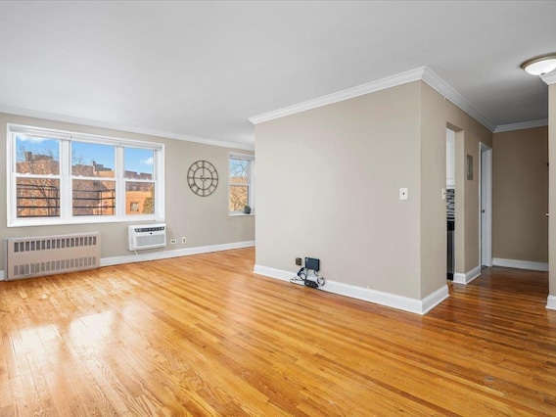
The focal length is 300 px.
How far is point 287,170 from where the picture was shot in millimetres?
4385

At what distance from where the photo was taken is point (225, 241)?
23.1 feet

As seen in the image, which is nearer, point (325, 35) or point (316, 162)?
point (325, 35)

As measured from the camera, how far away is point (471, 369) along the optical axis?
2091 mm

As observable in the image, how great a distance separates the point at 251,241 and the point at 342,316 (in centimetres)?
482

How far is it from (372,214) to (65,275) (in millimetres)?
4633

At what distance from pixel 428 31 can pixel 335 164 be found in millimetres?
1714

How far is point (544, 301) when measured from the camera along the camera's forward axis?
350 cm

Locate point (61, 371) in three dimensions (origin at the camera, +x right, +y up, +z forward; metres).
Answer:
(-1.48, -1.11, 1.98)

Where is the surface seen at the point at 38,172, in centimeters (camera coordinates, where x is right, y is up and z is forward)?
(-382, 57, 461)

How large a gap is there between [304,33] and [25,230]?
4.82m

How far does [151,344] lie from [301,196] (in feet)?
8.52

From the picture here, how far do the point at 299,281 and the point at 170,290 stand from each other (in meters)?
1.72

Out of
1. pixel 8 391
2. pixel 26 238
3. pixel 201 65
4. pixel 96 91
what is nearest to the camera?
pixel 8 391

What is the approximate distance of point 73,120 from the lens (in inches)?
188

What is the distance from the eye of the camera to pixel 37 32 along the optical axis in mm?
2303

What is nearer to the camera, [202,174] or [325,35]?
[325,35]

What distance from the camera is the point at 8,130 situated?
4.25 m

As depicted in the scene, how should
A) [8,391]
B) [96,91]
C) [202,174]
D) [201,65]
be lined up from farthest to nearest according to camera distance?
1. [202,174]
2. [96,91]
3. [201,65]
4. [8,391]

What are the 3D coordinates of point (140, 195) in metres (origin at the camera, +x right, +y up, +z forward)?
(-2.72, 0.26, 5.79)

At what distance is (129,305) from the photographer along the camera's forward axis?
10.7ft

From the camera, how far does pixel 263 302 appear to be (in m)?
3.41

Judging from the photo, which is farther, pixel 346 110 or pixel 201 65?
pixel 346 110
